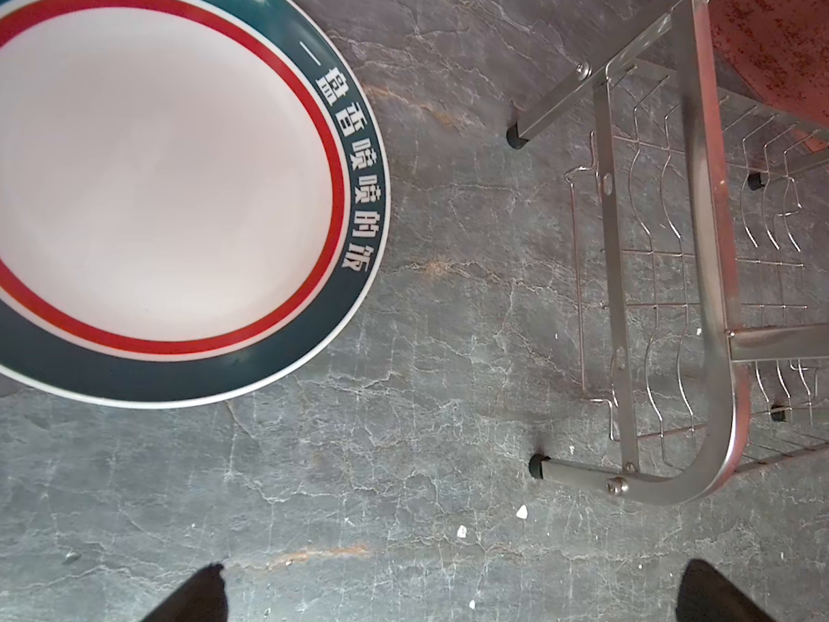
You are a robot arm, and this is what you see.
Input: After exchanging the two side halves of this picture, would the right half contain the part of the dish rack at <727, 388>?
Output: No.
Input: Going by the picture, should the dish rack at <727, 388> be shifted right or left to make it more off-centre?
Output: Right.
